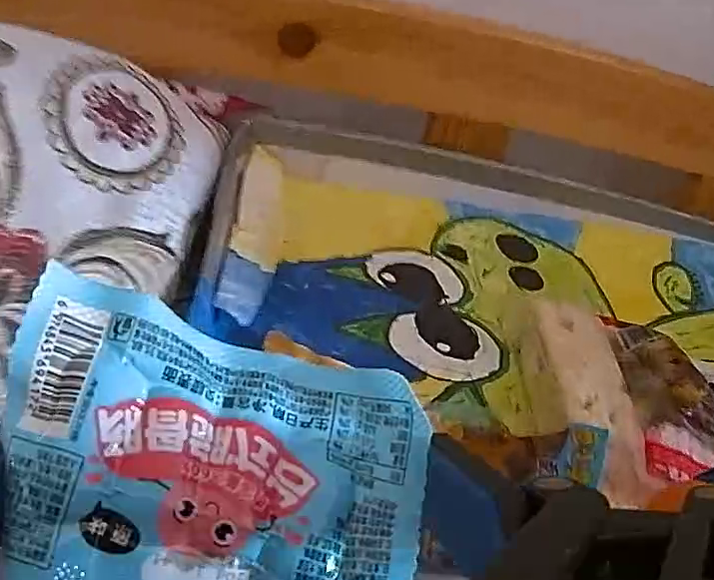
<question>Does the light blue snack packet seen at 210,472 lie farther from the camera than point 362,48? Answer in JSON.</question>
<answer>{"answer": false}</answer>
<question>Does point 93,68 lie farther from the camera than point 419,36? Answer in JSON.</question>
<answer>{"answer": false}</answer>
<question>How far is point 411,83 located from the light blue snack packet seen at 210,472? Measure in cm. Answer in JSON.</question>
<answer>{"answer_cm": 30.9}</answer>
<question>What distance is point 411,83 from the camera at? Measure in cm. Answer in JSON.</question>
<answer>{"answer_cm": 39.9}</answer>
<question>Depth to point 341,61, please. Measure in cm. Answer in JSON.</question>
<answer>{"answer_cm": 38.8}</answer>
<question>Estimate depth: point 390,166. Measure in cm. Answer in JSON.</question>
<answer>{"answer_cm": 41.5}</answer>
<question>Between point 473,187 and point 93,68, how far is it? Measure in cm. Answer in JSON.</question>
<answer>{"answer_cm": 22.4}</answer>
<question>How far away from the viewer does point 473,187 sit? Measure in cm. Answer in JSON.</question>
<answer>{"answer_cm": 42.5}</answer>
